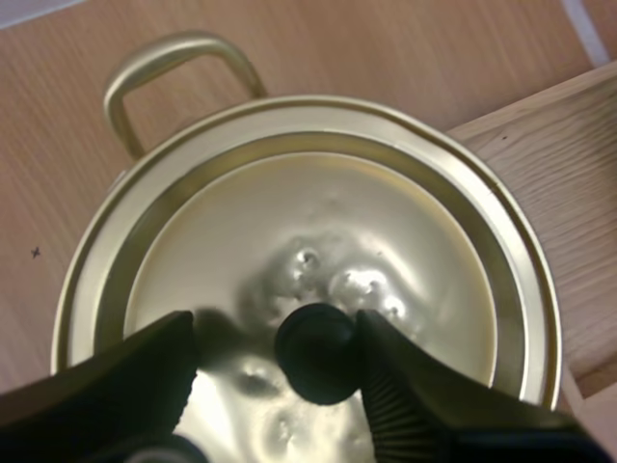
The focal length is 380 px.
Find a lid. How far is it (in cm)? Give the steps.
Pixel: (281, 204)
Edges: (67, 279), (549, 279)
Span in the image = 549 - 67 = 482 px
True span: about 16.4 cm
Depth = focal length * true span / span in the image = 380 * 16.4 / 482 = 12.9 cm
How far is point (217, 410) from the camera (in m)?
0.128
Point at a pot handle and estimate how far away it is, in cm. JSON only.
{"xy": [166, 53], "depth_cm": 11.2}
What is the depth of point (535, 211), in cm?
21.1
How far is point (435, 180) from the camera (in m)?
0.134
